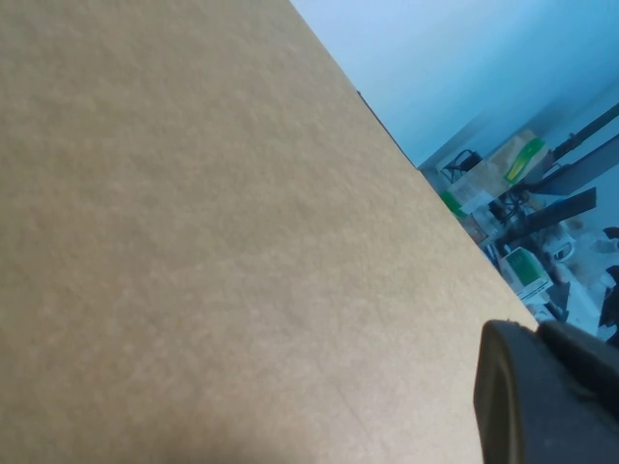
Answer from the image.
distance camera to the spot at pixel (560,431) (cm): 7.5
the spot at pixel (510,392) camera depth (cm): 9.0
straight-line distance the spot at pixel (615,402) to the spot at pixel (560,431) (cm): 1.5
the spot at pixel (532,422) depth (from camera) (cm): 7.7
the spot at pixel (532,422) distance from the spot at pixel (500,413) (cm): 2.4
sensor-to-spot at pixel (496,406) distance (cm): 10.3
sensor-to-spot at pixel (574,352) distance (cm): 9.8
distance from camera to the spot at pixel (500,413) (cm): 10.0
